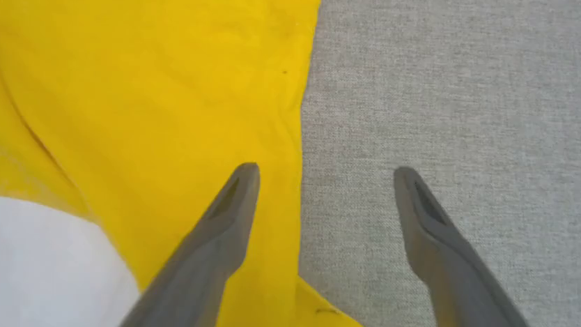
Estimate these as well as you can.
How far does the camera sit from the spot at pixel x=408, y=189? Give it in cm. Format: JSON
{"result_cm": 9.3}
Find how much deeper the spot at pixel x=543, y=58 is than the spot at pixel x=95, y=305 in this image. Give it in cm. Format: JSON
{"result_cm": 2.2}
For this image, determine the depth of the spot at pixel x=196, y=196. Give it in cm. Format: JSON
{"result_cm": 14.3}
